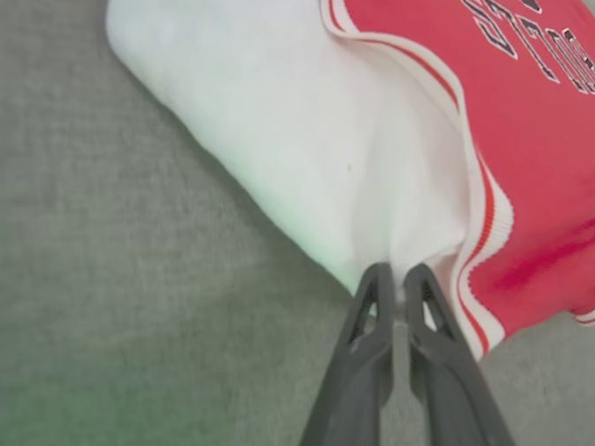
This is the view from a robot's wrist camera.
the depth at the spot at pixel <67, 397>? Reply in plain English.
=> The spot at pixel <67, 397> lies at roughly 12.0 centimeters from the camera.
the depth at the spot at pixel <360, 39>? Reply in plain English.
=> The spot at pixel <360, 39> lies at roughly 15.4 centimeters from the camera.
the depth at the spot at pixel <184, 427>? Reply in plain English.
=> The spot at pixel <184, 427> lies at roughly 12.6 centimeters from the camera.
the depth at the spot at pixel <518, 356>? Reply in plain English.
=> The spot at pixel <518, 356> lies at roughly 18.2 centimeters from the camera.
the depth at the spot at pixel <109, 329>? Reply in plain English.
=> The spot at pixel <109, 329> lies at roughly 12.8 centimeters from the camera.
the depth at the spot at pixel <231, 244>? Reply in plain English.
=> The spot at pixel <231, 244> lies at roughly 14.8 centimeters from the camera.
